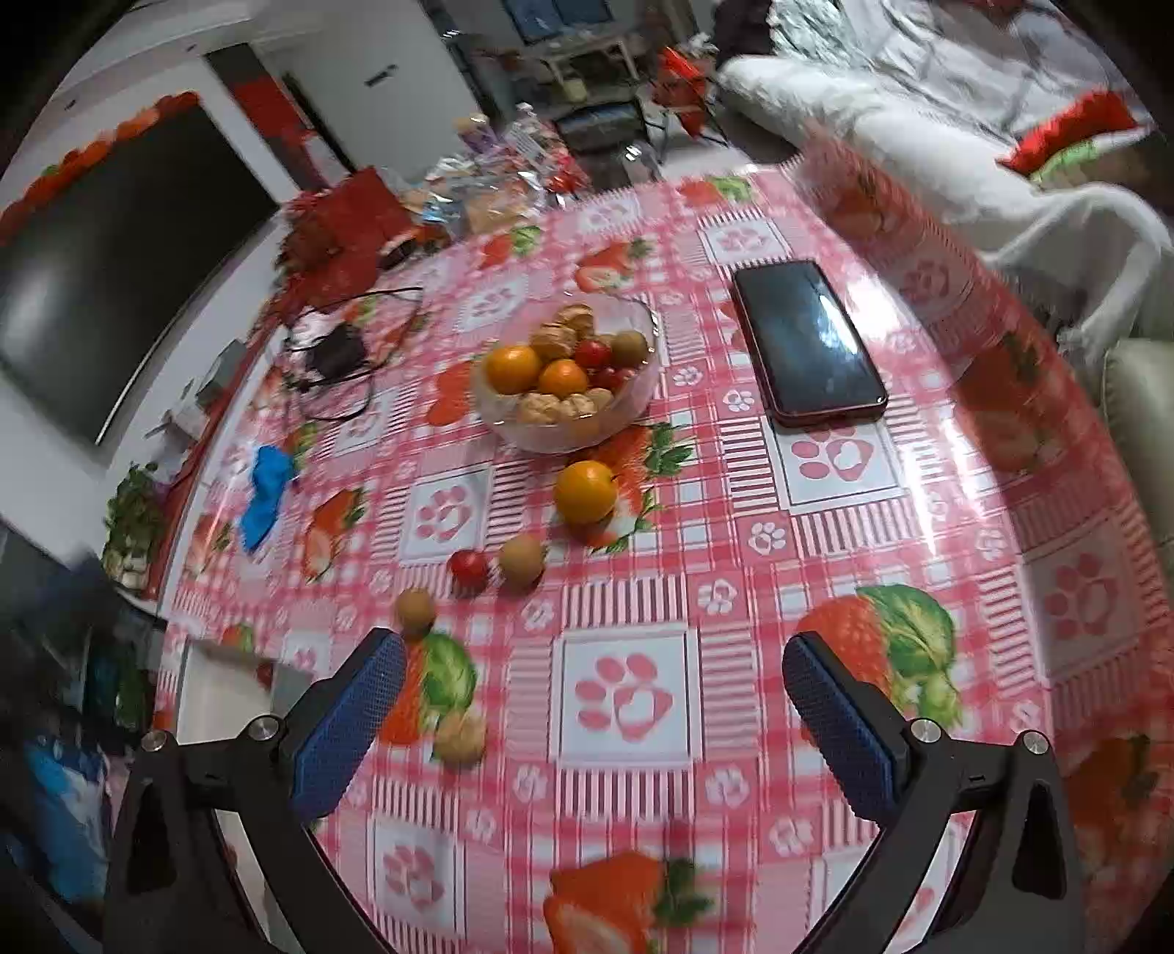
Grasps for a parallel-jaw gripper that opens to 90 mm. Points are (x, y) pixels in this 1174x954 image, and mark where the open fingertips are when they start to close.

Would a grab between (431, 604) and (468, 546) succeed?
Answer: No

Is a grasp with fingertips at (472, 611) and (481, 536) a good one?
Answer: Yes

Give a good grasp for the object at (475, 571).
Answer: [[456, 602], [495, 543]]

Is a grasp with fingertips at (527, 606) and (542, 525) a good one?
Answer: Yes

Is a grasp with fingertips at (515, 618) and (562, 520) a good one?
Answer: No

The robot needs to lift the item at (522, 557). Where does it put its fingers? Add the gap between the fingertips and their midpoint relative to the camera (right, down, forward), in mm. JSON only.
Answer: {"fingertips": [[498, 592], [558, 536]], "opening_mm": 47, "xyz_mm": [-36, 36, 253]}

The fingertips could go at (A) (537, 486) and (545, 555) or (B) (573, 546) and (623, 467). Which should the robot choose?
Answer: B

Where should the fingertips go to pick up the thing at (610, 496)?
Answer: [[550, 512], [633, 489]]

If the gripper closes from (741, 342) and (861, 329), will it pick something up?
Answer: Yes

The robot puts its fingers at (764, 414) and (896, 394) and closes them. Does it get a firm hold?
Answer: No

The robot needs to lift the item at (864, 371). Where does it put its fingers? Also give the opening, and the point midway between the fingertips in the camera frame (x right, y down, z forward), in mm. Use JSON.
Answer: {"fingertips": [[740, 340], [858, 325]], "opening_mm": 90, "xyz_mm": [145, -118, 274]}

